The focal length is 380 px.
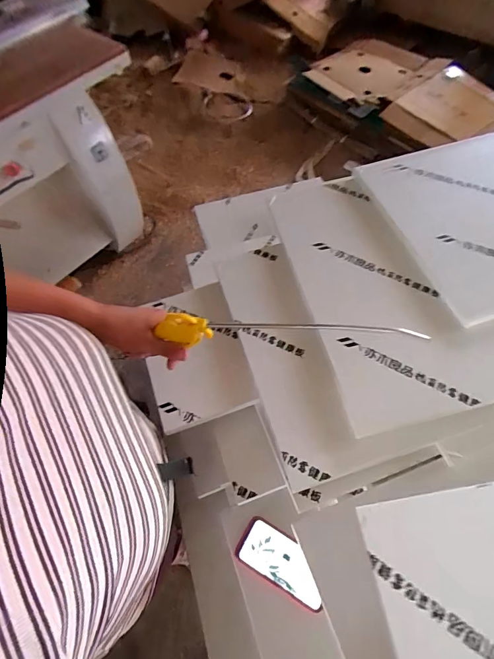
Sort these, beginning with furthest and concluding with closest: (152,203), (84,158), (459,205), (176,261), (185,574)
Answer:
(152,203)
(176,261)
(84,158)
(185,574)
(459,205)

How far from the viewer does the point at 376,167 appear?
2.644ft

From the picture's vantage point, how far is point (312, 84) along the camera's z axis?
2.213 metres

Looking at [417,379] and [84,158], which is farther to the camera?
[84,158]

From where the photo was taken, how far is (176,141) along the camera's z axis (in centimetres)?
248.0

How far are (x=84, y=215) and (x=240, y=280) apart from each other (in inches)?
44.77

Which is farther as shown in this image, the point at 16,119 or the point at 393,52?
the point at 393,52

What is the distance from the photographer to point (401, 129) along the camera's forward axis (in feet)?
6.652

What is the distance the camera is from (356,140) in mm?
2185

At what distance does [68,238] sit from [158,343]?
4.399ft

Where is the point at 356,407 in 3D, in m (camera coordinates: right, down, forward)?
(0.172, 0.123, 0.605)

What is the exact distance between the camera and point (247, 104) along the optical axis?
246.7cm

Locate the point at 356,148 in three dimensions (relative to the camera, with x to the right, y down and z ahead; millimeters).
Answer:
(622, -1032, 2186)

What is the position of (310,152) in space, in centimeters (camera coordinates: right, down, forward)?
(34.1, -95.7, 207.9)

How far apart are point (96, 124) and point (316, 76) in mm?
1494

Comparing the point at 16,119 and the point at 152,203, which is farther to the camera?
the point at 152,203

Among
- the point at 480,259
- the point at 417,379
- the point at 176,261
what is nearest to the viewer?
the point at 417,379

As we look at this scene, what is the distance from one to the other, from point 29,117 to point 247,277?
113.9 cm

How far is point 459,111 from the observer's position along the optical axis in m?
2.128

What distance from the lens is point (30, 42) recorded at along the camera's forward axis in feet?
4.303

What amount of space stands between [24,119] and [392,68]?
195.6cm

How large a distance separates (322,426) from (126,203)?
4.958 feet

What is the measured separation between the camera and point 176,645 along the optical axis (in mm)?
1123
